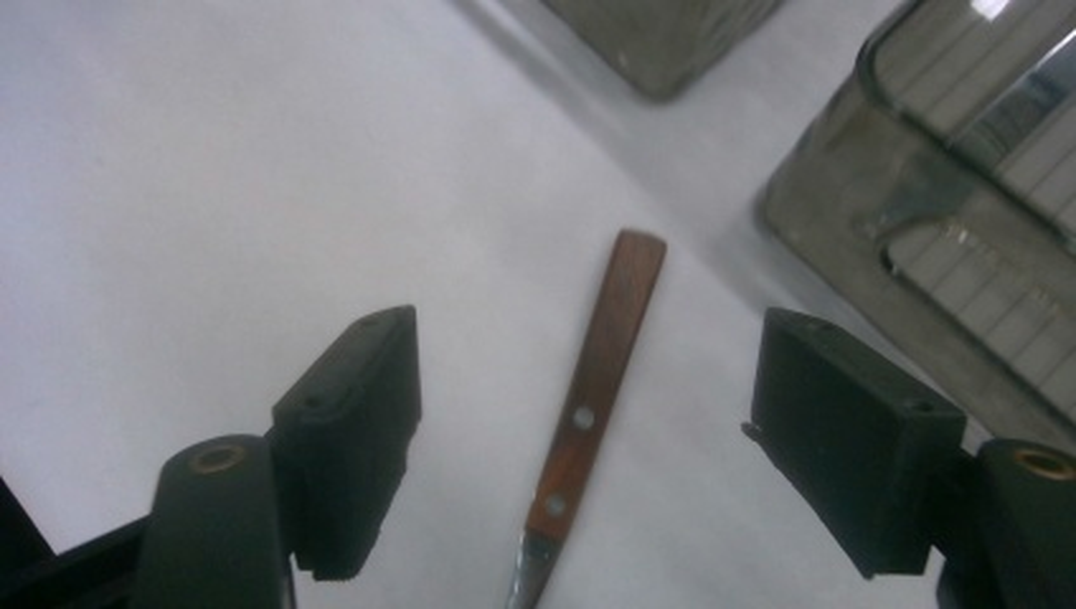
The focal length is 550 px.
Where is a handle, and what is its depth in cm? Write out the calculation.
Position in the image: (600, 353)
Edges: (544, 537), (645, 234)
Span in pixels = √((645 − 544)² + (537 − 234)²) = 319 px
Real span ≈ 10.0 cm
Distance = focal length × real span ÷ span in pixels = 550 × 10.0 ÷ 319 = 17.2 cm
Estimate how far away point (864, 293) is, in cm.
16.2
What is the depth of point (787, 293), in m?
0.18
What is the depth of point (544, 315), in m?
0.18
